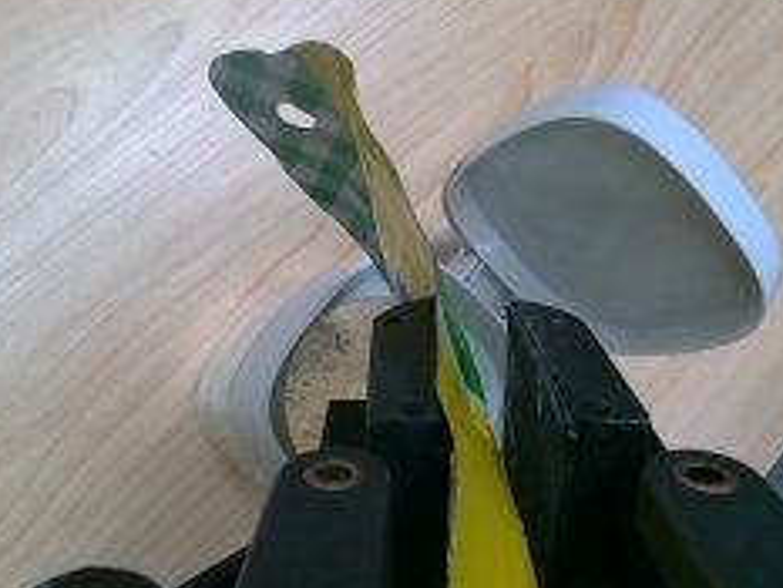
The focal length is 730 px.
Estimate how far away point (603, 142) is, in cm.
15.1
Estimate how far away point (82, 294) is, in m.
0.264
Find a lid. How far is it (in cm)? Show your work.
Location: (599, 206)
Edges: (515, 122), (731, 338)
Size in the image = sqrt((731 - 515)^2 + (338 - 122)^2) = 305 px
Actual size: about 7.2 cm
Depth = focal length * actual size / size in the image = 730 * 7.2 / 305 = 17.2 cm
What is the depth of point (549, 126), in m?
0.156
